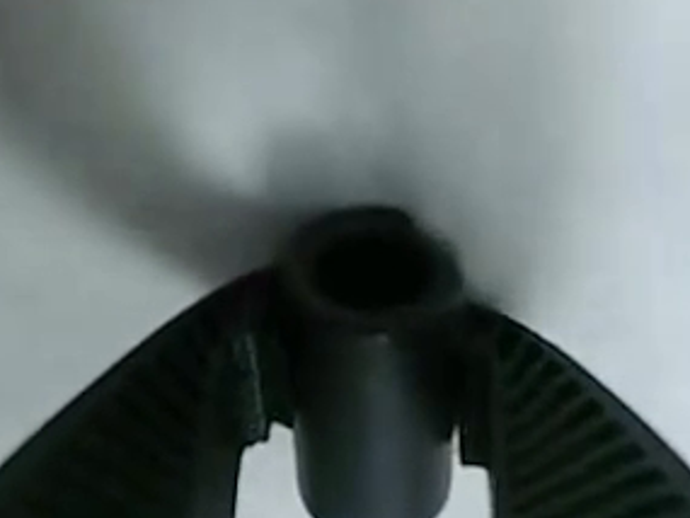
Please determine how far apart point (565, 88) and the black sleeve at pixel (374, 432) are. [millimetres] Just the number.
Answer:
43
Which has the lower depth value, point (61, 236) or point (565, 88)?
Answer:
point (565, 88)
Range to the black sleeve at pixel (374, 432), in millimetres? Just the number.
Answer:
116
